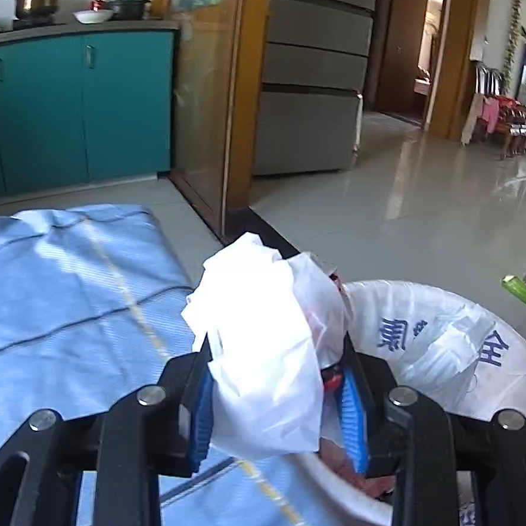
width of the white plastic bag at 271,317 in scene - 4 cm
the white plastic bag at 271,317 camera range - 10 cm
